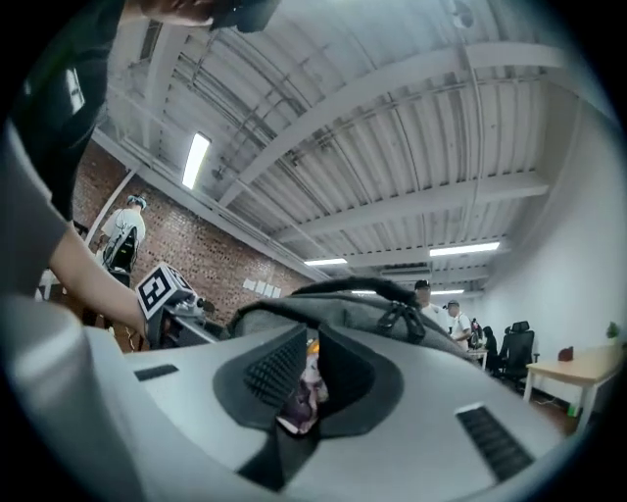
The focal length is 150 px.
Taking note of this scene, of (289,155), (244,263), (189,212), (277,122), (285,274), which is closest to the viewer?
(277,122)

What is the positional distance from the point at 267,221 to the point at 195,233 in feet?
5.454

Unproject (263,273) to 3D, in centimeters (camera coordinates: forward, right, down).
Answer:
(380.6, -131.8, 65.9)

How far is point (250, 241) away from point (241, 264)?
1.960 feet

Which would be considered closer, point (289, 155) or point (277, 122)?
point (277, 122)

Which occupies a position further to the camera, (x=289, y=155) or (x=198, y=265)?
(x=198, y=265)

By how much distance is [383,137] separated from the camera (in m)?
1.345

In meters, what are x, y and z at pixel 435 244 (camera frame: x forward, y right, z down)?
(2.711, 2.714, -0.083)

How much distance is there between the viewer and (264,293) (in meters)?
3.741

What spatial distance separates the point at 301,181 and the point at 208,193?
90.81 inches

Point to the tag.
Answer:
[302,392]

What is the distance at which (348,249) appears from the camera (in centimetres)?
378.6

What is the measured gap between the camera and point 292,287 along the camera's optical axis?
448.9 cm

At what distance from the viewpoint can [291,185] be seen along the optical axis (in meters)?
2.342

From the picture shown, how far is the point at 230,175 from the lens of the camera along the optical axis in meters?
1.973

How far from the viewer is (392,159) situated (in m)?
1.544

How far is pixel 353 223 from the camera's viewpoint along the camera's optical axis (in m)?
2.386

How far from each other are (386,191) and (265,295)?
3.627 meters
